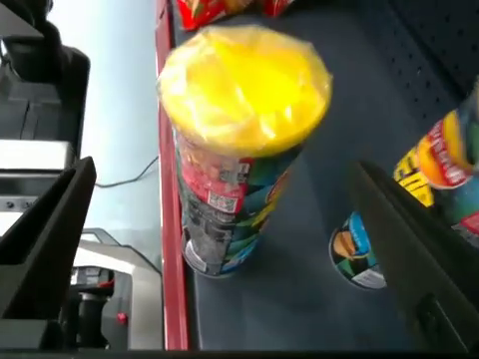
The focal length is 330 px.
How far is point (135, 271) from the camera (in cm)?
98.6
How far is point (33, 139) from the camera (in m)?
0.49
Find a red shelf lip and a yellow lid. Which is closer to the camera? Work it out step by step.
Red shelf lip: at (177, 329), depth ≈ 29.0 cm
Yellow lid: at (245, 79), depth ≈ 11.9 cm
Comparison: 11.9 < 29.0
Answer: yellow lid
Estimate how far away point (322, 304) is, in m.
0.29
